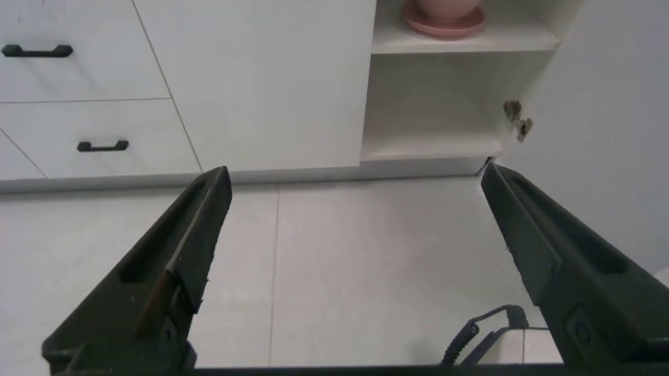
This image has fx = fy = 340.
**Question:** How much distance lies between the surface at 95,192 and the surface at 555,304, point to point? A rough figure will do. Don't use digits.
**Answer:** One hundred eleven centimetres.

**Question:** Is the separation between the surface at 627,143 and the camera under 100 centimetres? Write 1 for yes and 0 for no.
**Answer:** 1

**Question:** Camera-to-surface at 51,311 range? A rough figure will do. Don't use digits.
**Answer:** Seventy-five centimetres.

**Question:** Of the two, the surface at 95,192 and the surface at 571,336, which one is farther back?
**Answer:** The surface at 95,192.

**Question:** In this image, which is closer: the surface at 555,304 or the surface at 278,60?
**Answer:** The surface at 555,304.

